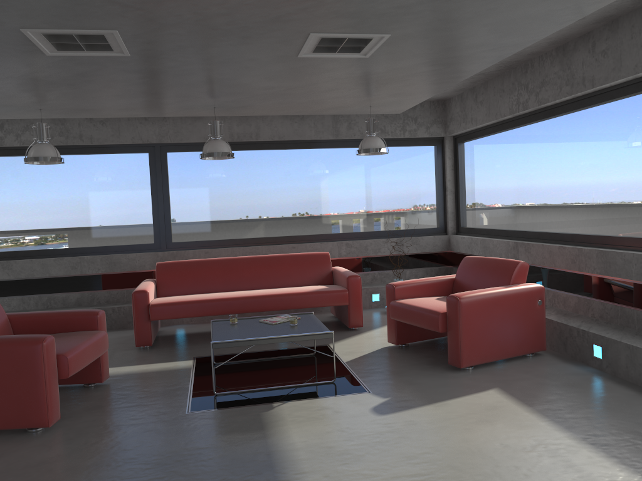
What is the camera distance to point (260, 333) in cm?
476

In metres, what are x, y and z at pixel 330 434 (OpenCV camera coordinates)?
(0.06, 1.26, 3.61)

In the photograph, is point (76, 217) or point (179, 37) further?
point (76, 217)

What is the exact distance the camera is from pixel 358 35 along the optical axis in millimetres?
3781

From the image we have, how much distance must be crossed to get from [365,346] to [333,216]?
2861 millimetres

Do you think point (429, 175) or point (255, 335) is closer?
point (255, 335)

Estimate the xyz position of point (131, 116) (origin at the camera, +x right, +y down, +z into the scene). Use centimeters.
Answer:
(-221, -145, 648)

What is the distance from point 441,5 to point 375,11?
389 millimetres

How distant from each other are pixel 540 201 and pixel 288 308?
10.3ft

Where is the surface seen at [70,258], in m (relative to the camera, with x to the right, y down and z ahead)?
(-3.35, 0.24, 7.44)

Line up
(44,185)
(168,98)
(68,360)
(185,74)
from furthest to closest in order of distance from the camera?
1. (44,185)
2. (168,98)
3. (185,74)
4. (68,360)

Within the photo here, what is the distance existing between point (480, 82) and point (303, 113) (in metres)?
2.35

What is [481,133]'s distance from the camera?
7565mm

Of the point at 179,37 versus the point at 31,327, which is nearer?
the point at 179,37

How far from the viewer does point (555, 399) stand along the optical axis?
4061 mm

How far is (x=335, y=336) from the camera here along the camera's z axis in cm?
637

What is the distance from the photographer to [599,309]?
17.2ft

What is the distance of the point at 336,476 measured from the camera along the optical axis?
3045mm

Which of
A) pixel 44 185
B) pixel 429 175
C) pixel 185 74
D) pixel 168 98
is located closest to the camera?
pixel 185 74

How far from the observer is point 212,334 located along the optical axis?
483 centimetres

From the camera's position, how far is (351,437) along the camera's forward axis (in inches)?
140

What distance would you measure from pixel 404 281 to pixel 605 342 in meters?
1.93

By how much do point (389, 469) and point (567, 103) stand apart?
170 inches
